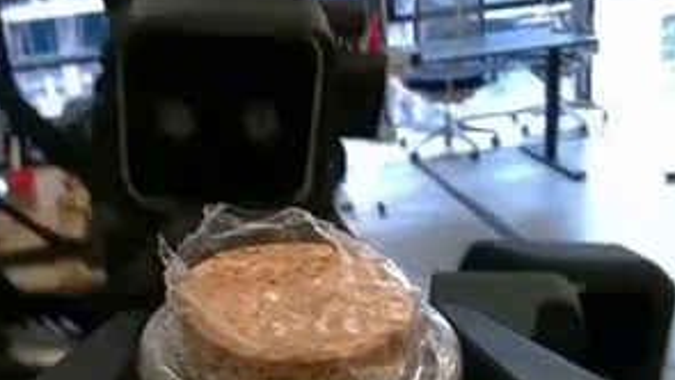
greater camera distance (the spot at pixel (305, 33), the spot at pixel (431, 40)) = spot at pixel (431, 40)
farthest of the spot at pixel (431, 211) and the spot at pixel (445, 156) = spot at pixel (445, 156)
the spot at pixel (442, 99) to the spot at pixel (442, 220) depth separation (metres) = 0.6
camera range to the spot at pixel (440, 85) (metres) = 3.7
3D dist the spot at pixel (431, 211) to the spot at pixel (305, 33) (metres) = 3.1
